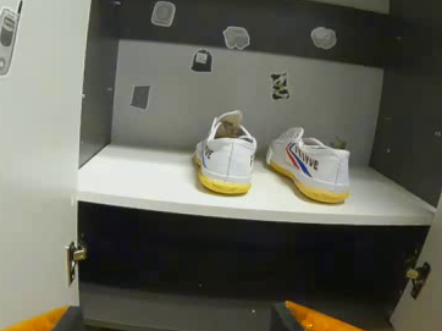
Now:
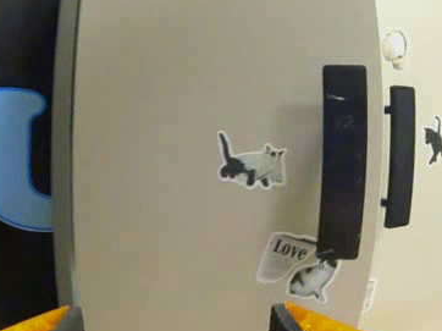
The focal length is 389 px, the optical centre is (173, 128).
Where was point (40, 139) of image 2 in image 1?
hidden
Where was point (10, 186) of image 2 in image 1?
hidden
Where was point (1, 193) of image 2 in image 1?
hidden
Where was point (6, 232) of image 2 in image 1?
hidden
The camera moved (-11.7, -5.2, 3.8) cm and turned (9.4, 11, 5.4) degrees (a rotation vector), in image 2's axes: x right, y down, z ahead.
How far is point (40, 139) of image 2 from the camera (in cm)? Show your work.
Same point in image 1: hidden, so can't triangulate
Estimated depth ≈ 68.7 cm
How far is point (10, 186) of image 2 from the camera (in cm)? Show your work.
Same point in image 1: hidden, so can't triangulate
Estimated depth ≈ 67.1 cm
